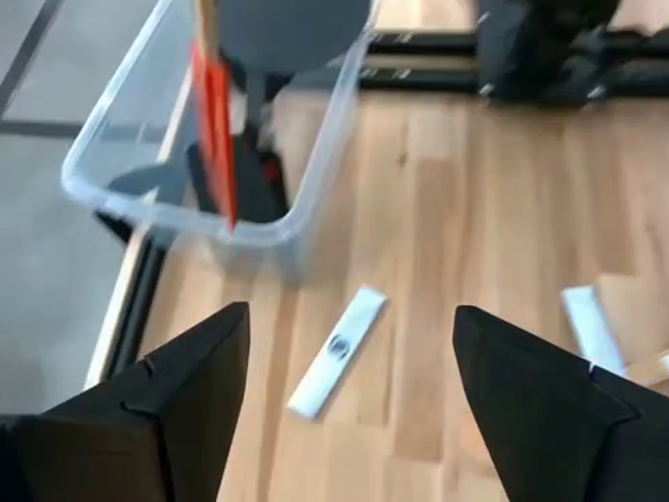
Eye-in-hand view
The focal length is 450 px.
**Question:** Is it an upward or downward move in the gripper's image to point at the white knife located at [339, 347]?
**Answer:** down

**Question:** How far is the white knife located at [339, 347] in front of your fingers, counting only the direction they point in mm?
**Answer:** 246mm

